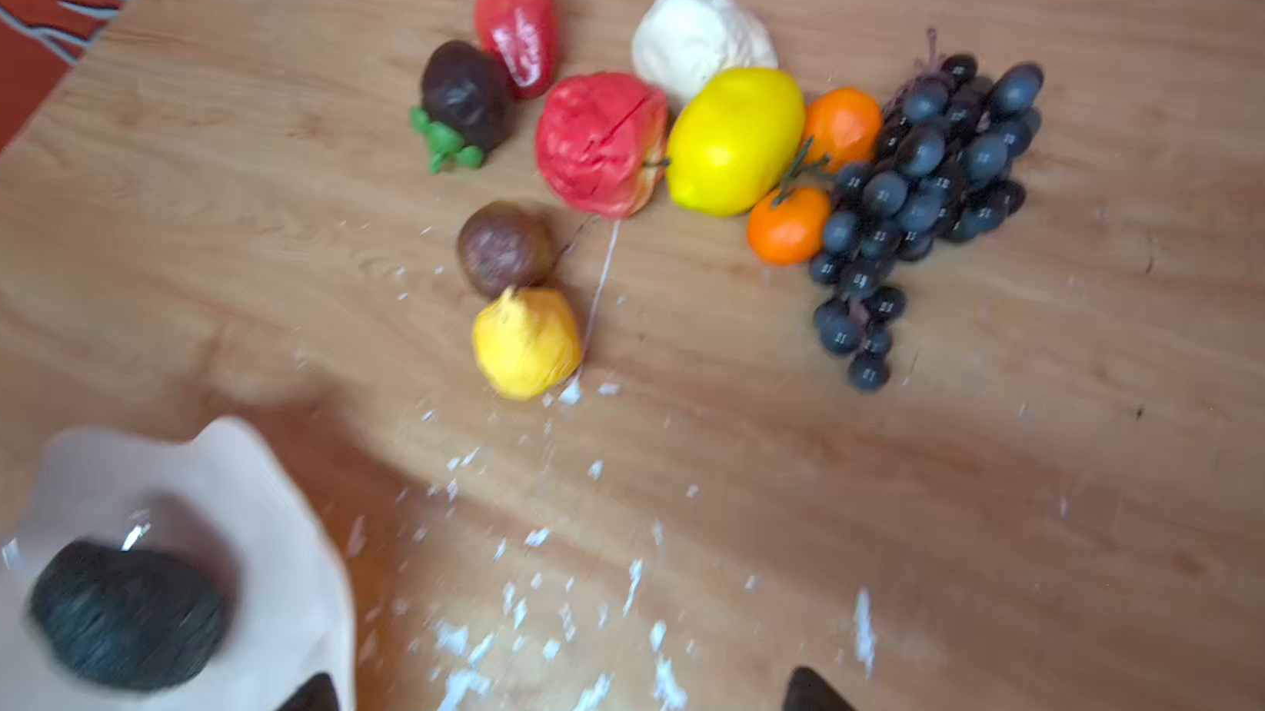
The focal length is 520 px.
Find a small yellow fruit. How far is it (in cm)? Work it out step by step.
Pixel: (526, 337)
Endpoints: (479, 367), (572, 312)
Apparent span = √((572 - 479)² + (367 - 312)²) = 108 px
Real span ≈ 5.5 cm
Depth = focal length × real span / apparent span = 520 × 5.5 / 108 = 26.5 cm
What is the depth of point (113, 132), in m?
0.44
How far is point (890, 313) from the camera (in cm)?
25.4
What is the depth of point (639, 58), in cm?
31.6
